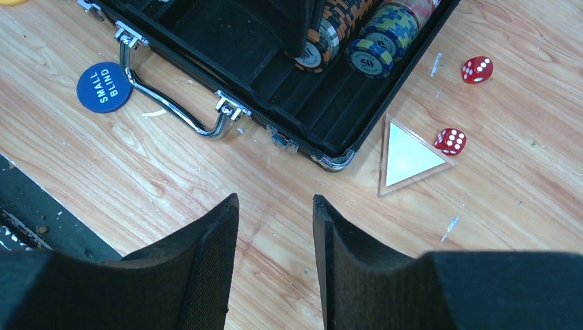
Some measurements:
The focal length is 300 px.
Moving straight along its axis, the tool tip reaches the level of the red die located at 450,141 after 8.5 cm.
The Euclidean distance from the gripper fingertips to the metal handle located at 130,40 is 18.9 cm.
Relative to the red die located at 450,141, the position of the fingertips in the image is lower.
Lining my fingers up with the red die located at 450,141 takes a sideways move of 13.5 cm to the right.
